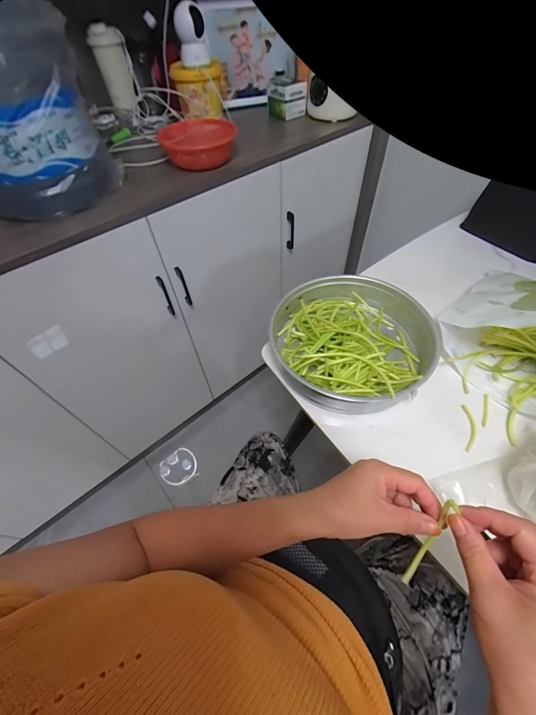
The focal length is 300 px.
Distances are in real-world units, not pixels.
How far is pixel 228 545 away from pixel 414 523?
175 millimetres

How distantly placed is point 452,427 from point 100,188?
791 millimetres

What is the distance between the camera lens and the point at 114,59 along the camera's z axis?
2.741ft

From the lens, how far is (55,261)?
0.567 m

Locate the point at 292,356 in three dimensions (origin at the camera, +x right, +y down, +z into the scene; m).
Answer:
(0.042, -0.002, 0.520)

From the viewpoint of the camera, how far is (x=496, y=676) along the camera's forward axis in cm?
20.0

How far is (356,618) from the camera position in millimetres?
331

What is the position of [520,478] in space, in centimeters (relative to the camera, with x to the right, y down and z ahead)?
(30.3, 14.5, 36.1)

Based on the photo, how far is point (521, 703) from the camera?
0.614 feet

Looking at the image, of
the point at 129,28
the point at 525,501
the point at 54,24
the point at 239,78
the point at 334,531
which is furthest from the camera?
the point at 239,78

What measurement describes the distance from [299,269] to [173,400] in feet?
2.187

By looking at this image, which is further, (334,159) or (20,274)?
(334,159)

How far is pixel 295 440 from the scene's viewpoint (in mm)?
844

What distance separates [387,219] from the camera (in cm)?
118.9

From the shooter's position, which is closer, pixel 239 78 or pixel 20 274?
pixel 20 274

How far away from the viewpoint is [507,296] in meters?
0.496

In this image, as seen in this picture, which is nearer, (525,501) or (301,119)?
(525,501)

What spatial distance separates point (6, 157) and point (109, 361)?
20.69 inches

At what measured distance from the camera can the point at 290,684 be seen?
0.205 m

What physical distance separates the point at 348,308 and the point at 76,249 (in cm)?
53.3

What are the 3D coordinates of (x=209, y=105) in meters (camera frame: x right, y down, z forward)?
(-0.158, -0.685, 0.817)

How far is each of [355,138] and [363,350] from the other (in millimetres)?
774

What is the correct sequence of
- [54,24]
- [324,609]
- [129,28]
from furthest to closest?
[129,28] → [54,24] → [324,609]
